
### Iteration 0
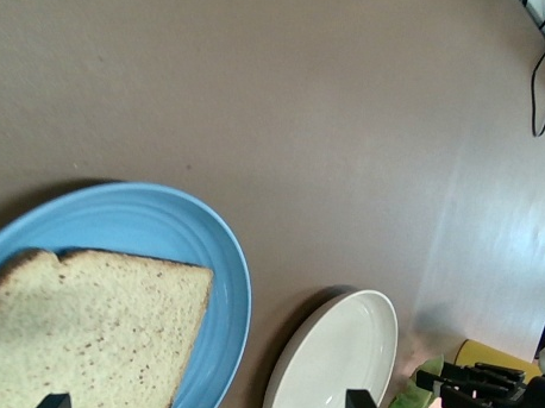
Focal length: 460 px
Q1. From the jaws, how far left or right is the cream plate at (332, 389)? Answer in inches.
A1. I'd say 4.2 inches to the right.

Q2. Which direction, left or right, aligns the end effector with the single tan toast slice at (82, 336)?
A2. The answer is left.


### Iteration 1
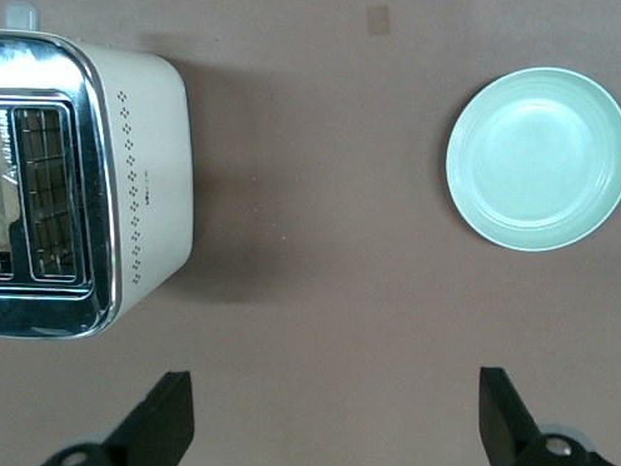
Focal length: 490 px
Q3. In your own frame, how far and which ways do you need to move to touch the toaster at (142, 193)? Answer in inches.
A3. The fingertips need to go 7.5 inches to the left, 1.7 inches up and 10.5 inches forward.

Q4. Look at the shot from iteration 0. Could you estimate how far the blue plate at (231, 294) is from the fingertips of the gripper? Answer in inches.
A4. The blue plate at (231, 294) is 6.4 inches away.


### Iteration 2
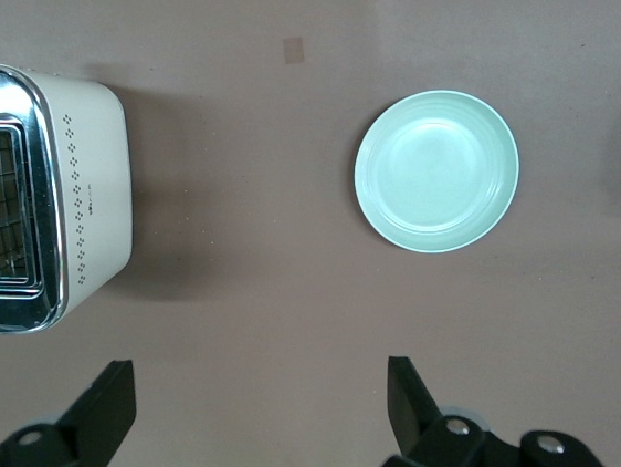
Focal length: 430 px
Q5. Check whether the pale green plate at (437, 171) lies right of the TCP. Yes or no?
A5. yes

